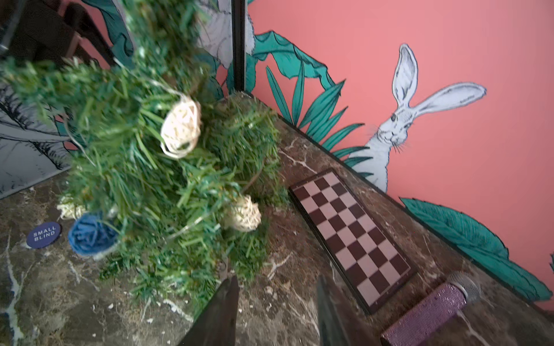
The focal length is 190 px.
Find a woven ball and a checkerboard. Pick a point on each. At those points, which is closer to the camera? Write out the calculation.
Woven ball: pixel (179, 132), depth ≈ 11.9 cm
Checkerboard: pixel (376, 268), depth ≈ 38.8 cm
Compare the depths: 11.9 < 38.8
Closer to the camera: woven ball
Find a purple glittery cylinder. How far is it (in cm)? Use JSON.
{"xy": [441, 304], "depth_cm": 35.8}
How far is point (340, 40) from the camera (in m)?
0.452
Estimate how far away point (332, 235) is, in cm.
41.3
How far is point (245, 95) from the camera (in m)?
0.702
